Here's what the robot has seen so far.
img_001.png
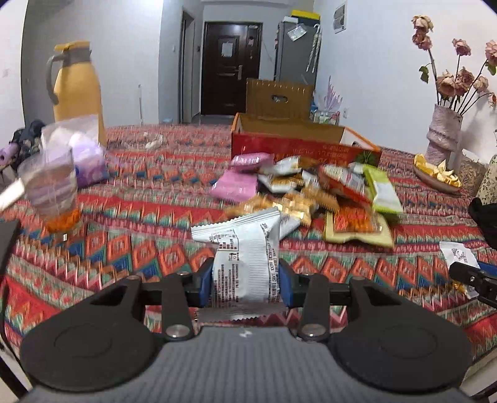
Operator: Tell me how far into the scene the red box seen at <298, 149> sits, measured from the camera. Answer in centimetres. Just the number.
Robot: 43.7
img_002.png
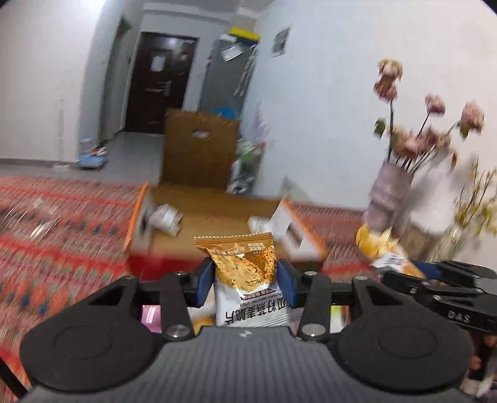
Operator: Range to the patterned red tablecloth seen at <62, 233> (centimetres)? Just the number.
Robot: 34.1
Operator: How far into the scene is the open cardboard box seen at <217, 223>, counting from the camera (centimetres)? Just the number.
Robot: 52.6
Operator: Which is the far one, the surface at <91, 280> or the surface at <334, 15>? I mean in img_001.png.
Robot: surface at <334, 15>
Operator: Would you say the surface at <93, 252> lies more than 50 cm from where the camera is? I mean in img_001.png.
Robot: No
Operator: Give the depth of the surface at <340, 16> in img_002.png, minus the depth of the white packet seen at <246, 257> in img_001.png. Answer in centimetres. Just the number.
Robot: 91.1
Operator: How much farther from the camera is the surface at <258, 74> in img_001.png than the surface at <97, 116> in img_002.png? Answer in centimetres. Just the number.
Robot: 163.1
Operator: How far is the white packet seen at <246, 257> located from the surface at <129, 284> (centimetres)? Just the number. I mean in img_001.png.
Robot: 6.6
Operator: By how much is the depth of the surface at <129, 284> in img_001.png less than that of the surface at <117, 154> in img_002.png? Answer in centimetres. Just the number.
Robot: 281.3
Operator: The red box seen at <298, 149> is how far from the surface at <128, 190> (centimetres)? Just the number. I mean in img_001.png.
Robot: 32.3
